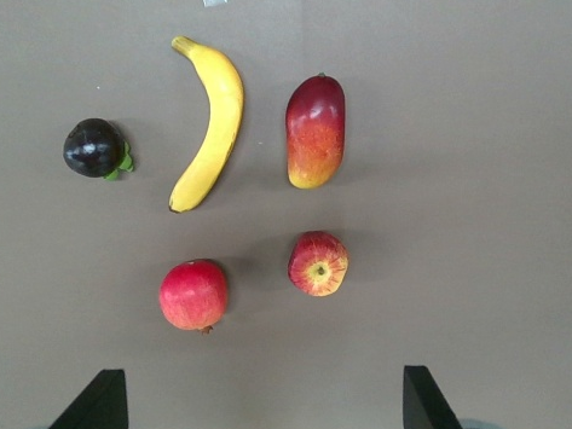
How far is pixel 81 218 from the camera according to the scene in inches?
22.03

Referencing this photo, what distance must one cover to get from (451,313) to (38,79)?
0.565 meters

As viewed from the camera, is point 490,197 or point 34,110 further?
point 490,197

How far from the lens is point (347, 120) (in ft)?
1.728

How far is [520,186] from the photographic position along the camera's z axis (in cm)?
55.1

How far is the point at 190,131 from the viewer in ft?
1.736

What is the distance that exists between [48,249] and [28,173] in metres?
0.095

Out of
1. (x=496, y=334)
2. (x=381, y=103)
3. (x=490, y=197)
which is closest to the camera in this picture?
(x=381, y=103)

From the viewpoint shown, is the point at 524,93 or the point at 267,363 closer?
the point at 524,93

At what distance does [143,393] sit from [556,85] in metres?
0.641

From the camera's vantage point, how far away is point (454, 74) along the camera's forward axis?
0.511 m

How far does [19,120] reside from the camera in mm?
523

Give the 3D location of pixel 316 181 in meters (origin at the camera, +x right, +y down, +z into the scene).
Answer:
(0.033, -0.036, 0.506)

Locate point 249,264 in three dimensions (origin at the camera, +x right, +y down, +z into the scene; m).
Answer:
(-0.044, 0.060, 0.579)

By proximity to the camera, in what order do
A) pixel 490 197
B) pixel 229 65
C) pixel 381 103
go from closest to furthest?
1. pixel 229 65
2. pixel 381 103
3. pixel 490 197

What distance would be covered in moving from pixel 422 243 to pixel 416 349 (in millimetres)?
151

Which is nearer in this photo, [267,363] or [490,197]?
[490,197]

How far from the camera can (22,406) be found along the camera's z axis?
25.24 inches

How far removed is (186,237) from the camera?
0.568 metres

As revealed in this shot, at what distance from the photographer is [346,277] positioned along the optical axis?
586mm

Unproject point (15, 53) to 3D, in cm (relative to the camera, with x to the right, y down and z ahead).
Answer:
(-29.1, -17.3, 50.1)

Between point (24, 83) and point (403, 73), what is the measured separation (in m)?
0.415

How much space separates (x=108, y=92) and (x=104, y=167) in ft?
0.285
